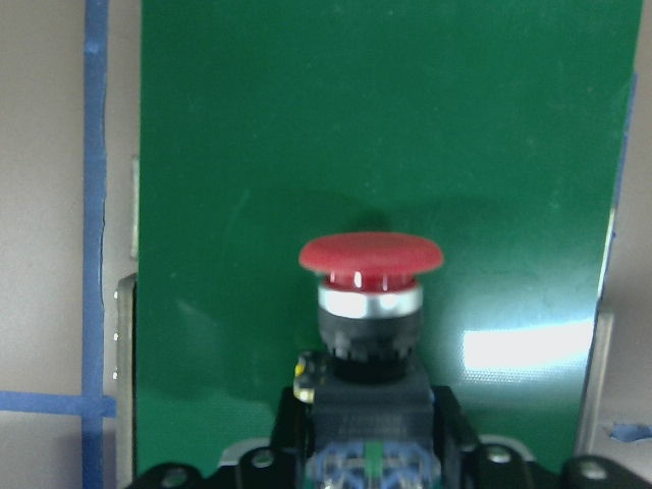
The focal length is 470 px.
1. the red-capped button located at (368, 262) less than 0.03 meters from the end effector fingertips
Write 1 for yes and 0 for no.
0
